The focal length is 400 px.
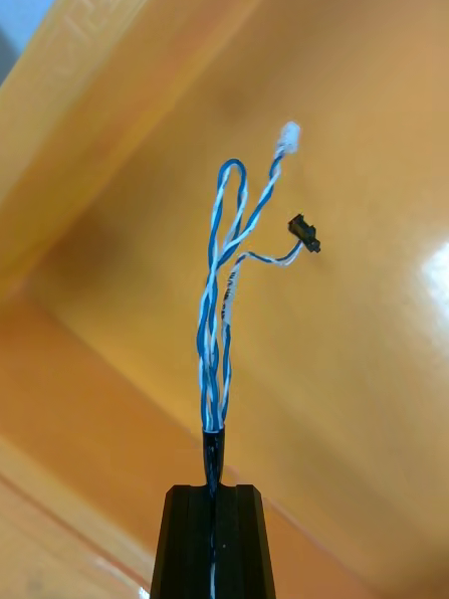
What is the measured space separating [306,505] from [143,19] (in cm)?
22.5

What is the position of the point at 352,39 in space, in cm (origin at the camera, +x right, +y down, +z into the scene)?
(4.4, -9.0, 13.7)

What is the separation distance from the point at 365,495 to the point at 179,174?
7.38 inches

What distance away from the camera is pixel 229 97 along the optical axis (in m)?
0.147

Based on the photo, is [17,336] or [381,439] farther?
[381,439]

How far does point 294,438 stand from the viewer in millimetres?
199

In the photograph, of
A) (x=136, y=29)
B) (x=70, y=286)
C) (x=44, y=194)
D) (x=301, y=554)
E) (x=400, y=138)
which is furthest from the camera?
(x=301, y=554)

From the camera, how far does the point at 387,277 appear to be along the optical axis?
0.167 metres

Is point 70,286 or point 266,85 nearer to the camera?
point 266,85

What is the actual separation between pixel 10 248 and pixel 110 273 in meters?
0.045

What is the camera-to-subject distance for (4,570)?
0.838 feet

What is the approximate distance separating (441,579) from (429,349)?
15.5cm

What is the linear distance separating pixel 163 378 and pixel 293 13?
0.157 meters

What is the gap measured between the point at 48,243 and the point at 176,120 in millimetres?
75

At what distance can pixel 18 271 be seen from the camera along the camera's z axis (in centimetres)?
17.2

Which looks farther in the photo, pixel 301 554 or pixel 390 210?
pixel 301 554

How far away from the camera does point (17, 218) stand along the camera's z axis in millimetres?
120

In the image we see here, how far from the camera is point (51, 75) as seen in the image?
91 millimetres

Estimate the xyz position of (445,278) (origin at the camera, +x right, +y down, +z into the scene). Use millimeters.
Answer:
(91, -8, 165)

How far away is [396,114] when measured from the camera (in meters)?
0.145

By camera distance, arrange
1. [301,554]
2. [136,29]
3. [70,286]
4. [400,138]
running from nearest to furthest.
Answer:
[136,29], [400,138], [70,286], [301,554]

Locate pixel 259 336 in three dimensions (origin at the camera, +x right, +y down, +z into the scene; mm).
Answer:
(16, 17, 180)

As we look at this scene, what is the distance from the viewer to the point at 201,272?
6.77 inches
